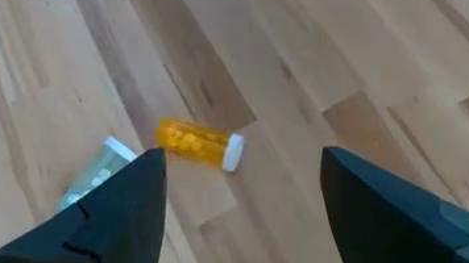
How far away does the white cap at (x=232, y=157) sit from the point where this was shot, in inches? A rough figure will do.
The depth is 12 inches.
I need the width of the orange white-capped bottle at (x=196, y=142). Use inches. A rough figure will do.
Probably around 1 inch.
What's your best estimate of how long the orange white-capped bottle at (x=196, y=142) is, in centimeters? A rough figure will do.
About 6 centimeters.
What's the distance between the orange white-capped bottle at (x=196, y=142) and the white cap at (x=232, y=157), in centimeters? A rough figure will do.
~3 centimeters
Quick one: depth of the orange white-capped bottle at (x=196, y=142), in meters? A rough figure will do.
Somewhere near 0.32 meters.
